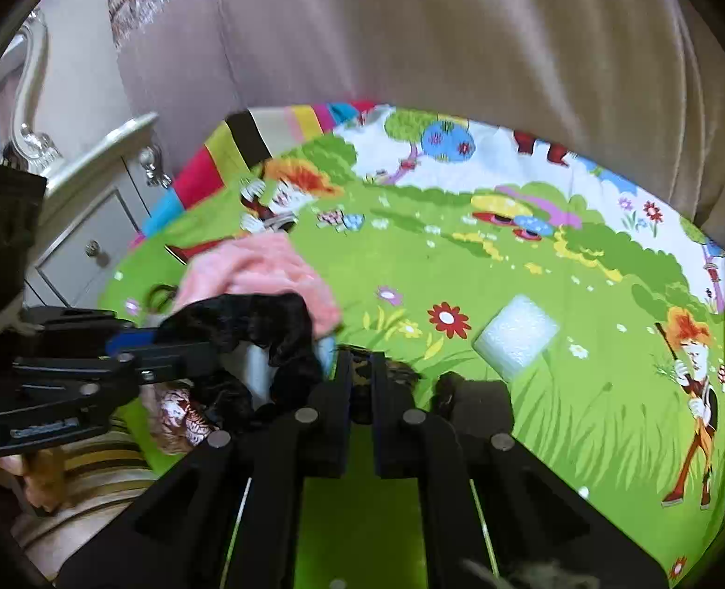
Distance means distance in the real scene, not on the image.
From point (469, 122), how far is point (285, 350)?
1.569 feet

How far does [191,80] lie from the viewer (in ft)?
1.33

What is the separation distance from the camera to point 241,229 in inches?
13.79

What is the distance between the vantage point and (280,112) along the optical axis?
380 mm

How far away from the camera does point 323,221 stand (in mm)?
352

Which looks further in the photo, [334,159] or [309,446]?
[334,159]

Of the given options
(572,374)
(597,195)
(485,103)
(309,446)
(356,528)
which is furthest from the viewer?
(485,103)

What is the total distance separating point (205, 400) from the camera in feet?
0.42

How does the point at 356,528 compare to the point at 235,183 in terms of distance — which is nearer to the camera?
the point at 356,528

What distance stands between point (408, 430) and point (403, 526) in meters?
0.12

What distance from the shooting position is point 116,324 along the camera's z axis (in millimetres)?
116

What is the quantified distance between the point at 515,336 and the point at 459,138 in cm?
39.1

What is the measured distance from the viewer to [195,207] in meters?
0.32

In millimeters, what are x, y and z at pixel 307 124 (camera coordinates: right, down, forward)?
(-94, -289, 424)

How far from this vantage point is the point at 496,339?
0.19 m

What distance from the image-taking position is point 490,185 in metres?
0.39

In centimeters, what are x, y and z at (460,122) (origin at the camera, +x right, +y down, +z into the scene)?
(17.4, -30.0, 41.9)

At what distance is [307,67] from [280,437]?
59.2 cm

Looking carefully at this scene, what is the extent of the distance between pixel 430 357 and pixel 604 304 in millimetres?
208

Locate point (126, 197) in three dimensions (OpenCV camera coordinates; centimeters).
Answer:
(-42.8, -17.1, 36.7)

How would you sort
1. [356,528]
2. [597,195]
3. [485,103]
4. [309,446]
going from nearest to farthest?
1. [309,446]
2. [356,528]
3. [597,195]
4. [485,103]

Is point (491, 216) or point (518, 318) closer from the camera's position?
point (518, 318)

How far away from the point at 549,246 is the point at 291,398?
324mm
